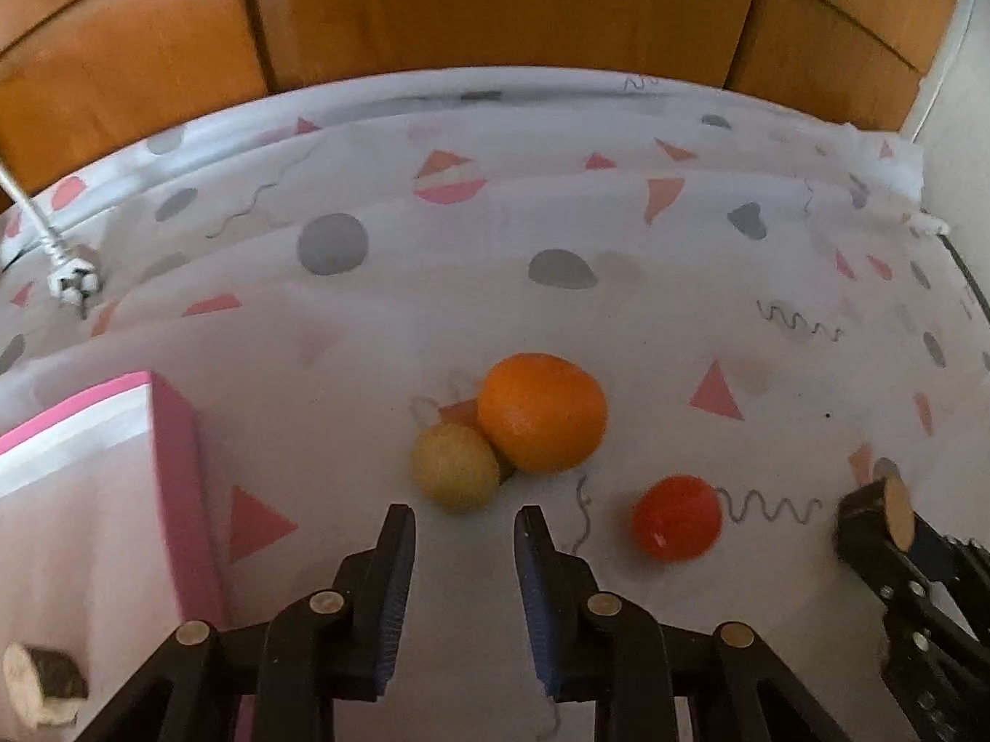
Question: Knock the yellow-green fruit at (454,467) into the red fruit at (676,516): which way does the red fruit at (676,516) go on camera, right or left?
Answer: right

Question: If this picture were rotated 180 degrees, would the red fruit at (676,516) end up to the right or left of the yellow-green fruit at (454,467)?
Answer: left

